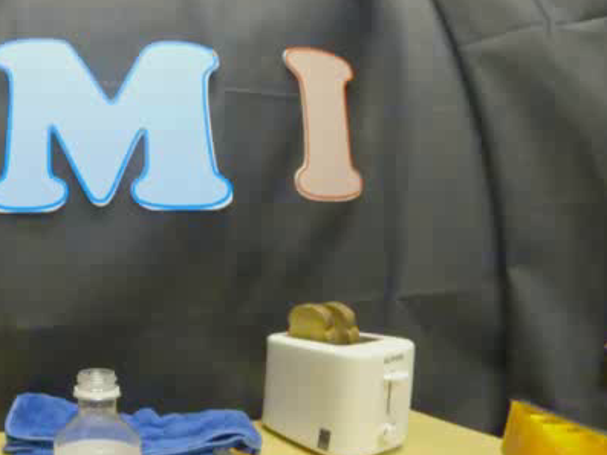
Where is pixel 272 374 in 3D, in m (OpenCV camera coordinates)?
(-0.036, 0.254, 0.727)

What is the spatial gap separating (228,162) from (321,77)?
0.928 ft

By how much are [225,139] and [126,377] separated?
455mm

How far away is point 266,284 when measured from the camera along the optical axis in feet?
2.542

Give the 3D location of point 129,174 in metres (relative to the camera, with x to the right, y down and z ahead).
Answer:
(-0.257, -0.092, 0.694)

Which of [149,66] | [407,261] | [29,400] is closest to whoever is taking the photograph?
[29,400]

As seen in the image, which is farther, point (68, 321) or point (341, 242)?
point (341, 242)

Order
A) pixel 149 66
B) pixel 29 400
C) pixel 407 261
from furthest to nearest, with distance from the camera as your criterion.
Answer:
pixel 407 261 > pixel 149 66 > pixel 29 400

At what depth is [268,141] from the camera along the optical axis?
2.689ft

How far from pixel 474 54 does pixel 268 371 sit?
920 millimetres

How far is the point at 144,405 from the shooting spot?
662mm

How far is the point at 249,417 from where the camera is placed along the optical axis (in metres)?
0.745

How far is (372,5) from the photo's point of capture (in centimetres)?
102.1

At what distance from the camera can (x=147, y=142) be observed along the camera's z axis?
27.77 inches

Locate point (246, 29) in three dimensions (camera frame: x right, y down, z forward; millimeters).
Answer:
(-75, -416, 850)

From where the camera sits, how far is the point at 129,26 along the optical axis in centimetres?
74.8

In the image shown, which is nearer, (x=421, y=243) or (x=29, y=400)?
(x=29, y=400)

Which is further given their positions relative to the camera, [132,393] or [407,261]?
[407,261]

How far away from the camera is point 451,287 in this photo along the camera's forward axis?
953 mm

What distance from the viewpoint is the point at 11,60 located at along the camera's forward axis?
628 mm

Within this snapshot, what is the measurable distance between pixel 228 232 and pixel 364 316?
0.303 meters

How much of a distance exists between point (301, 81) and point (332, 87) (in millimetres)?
64

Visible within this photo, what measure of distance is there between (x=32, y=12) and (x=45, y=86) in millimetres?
186
